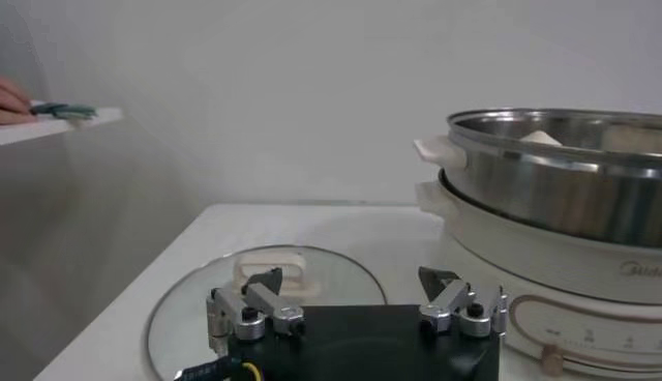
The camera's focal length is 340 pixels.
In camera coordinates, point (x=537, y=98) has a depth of 63.8 cm.
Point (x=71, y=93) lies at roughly 70.8 cm from the camera.
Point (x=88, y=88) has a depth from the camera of 70.0 cm.
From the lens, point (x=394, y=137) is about 68.7 cm away.
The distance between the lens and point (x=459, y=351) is 14.1 cm.
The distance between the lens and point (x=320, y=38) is 63.2 cm.
